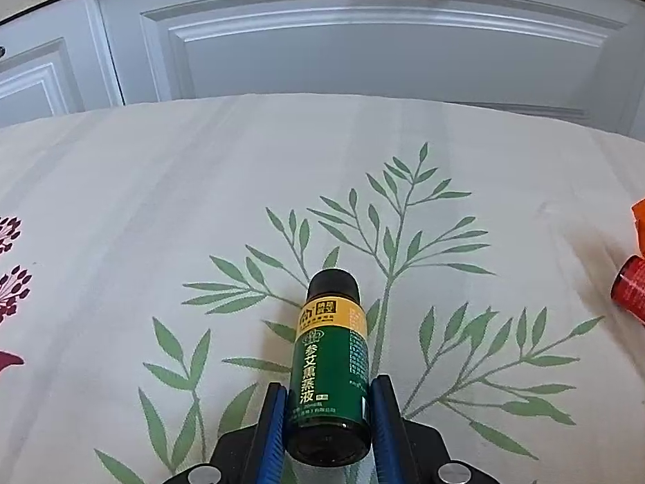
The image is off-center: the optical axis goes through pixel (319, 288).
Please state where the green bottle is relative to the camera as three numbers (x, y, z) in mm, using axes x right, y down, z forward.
[0, 22, 113]

